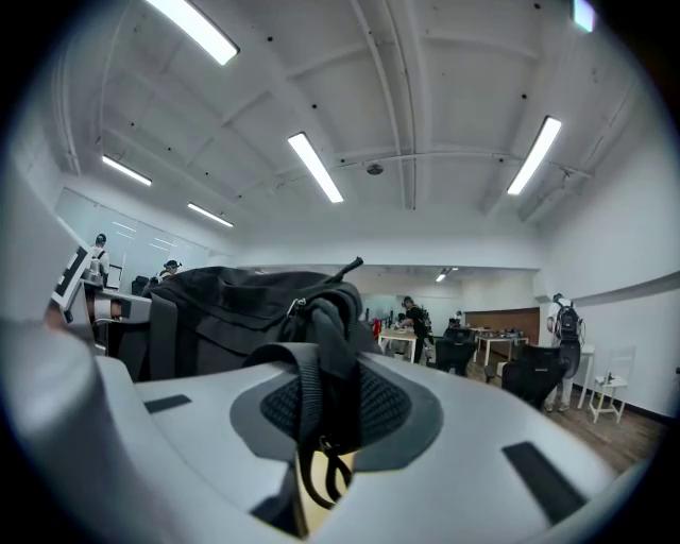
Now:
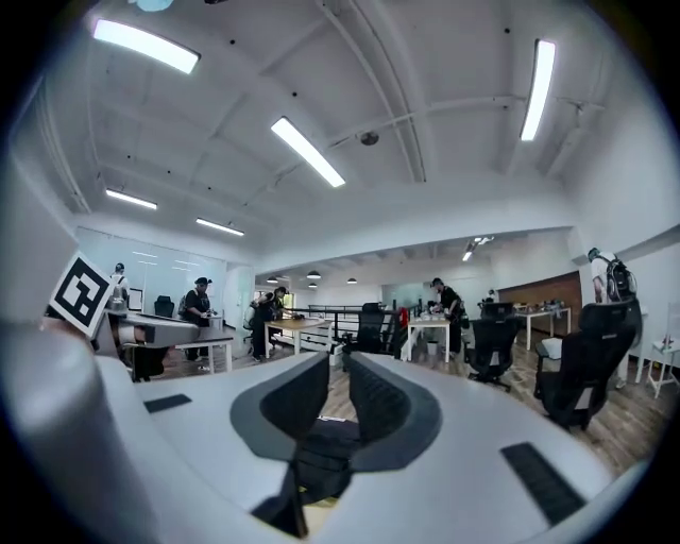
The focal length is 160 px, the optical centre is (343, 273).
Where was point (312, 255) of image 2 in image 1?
[297, 258]
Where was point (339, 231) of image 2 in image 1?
[327, 239]
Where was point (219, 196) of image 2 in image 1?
[214, 183]
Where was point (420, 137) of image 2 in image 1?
[418, 171]
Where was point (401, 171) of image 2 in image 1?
[394, 196]
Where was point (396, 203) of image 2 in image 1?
[385, 224]
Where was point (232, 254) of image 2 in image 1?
[215, 243]
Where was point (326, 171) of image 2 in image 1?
[328, 187]
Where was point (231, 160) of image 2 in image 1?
[235, 152]
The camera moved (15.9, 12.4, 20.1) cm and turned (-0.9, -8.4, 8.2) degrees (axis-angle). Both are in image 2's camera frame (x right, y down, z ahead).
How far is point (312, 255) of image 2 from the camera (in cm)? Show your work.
Same point in image 1: (297, 258)
Lens distortion: small
With the camera's turn undone = (297, 258) rotated by (0.9, 8.4, -8.2) degrees = (320, 261)
Shift in x = 320 - 312 = 8 px, too small to triangulate
Estimated depth ~ 390.4 cm
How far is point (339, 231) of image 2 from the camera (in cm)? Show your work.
Same point in image 1: (327, 239)
Lens distortion: small
With the camera's turn undone = (327, 239) rotated by (0.9, 8.4, -8.2) degrees = (346, 238)
Shift in x = 346 - 339 = 7 px, too small to triangulate
Estimated depth ~ 360.5 cm
